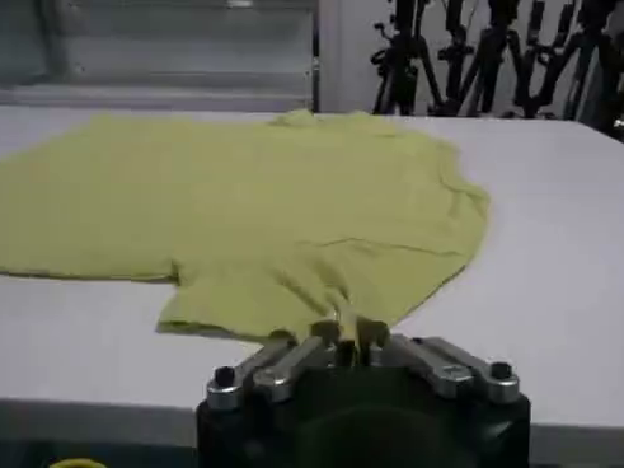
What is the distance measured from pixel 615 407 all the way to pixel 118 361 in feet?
0.78

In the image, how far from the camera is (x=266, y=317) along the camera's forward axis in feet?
0.79

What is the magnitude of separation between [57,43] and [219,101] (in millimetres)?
755

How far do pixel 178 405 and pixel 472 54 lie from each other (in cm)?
120.8

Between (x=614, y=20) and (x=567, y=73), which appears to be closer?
(x=614, y=20)

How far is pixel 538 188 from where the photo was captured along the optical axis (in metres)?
0.41

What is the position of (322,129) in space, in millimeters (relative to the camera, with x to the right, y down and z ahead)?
(15, -150, 608)

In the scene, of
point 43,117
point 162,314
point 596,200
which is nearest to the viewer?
point 162,314

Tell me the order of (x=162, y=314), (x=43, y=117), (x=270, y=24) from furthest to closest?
(x=270, y=24)
(x=43, y=117)
(x=162, y=314)

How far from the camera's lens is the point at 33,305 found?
0.26m

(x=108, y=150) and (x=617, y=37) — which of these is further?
(x=617, y=37)

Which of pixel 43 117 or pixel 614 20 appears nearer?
pixel 43 117

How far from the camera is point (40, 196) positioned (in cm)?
40.1

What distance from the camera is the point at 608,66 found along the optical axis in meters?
1.08

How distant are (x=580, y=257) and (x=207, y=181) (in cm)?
33.8

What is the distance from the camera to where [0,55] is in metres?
1.27

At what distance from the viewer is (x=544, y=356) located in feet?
0.69

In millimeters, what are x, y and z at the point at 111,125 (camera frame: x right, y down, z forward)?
(-291, -158, 633)

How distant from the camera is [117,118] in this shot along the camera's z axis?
0.66m

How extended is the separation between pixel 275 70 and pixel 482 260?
1332 millimetres

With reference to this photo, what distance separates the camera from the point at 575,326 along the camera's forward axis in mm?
229

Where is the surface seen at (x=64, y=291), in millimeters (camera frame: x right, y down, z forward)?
(-154, 36, 271)
